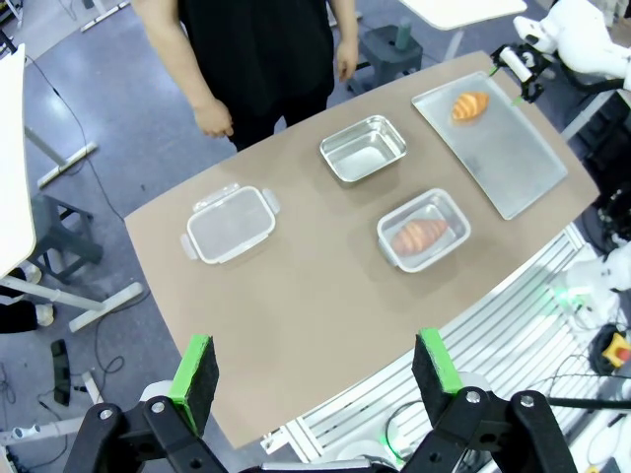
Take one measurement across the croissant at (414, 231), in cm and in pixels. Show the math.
Real size ≈ 7.0 cm
Edge pixels: (406, 223), (429, 246)
Size in pixels = √((429 - 406)² + (246 - 223)²) = 33 px
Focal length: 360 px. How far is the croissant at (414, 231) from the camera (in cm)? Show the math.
Distance from the camera = focal length · real size / size in pixels = 360 · 7.0 / 33 = 76.4 cm
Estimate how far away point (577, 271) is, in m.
0.839
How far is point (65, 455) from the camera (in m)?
1.333
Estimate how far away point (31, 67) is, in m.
2.172
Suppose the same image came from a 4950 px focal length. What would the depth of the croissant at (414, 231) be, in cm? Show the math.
Distance from the camera = focal length · real size / size in pixels = 4950 · 7.0 / 33 = 1050.0 cm
